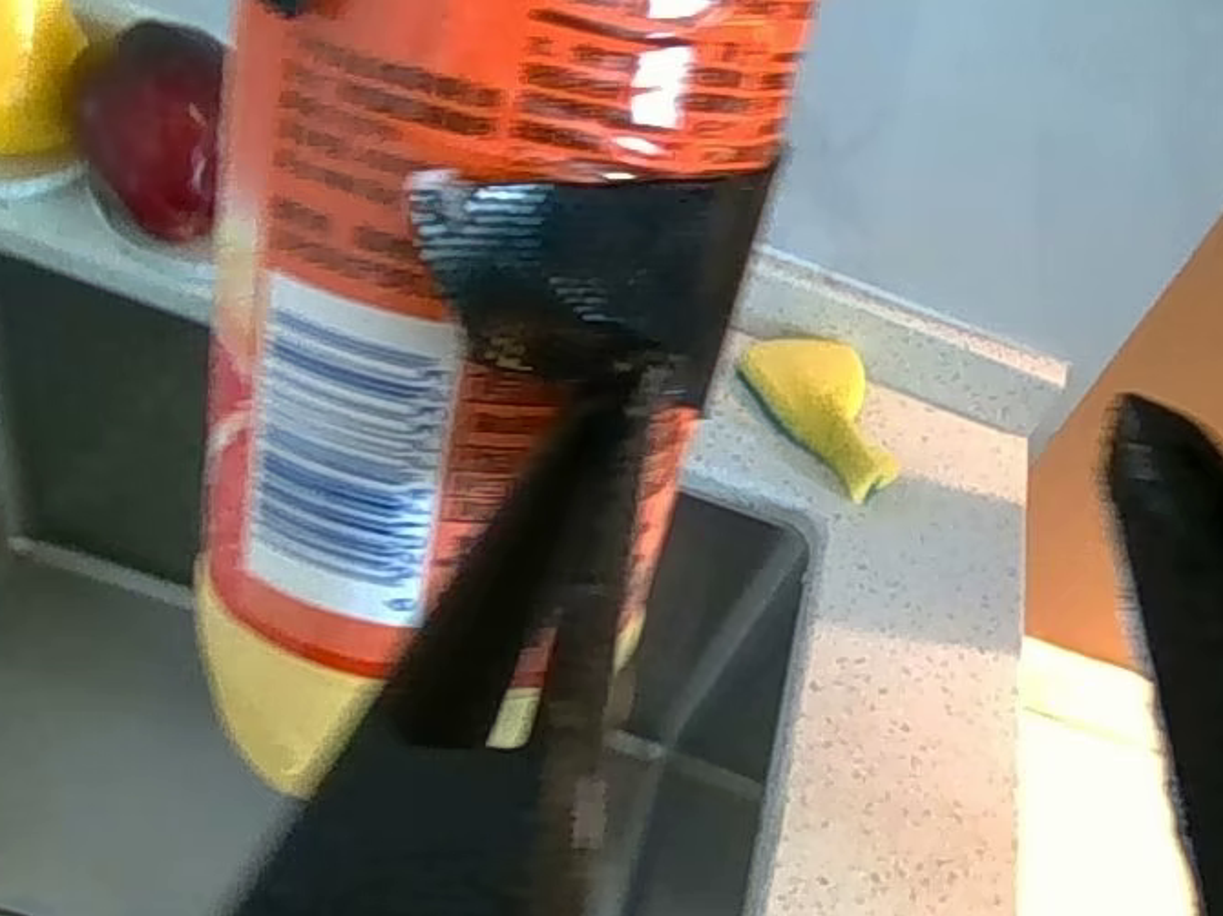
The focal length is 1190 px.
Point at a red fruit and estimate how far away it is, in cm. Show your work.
Location: (150, 75)
Edges: (138, 225), (153, 21)
Apparent size = √((153 − 138)² + (225 − 21)²) = 205 px
True size ≈ 8.3 cm
Distance = focal length × true size ÷ apparent size = 1190 × 8.3 ÷ 205 = 48.2 cm
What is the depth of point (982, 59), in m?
0.484
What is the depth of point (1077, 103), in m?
0.494
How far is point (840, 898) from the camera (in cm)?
42.8
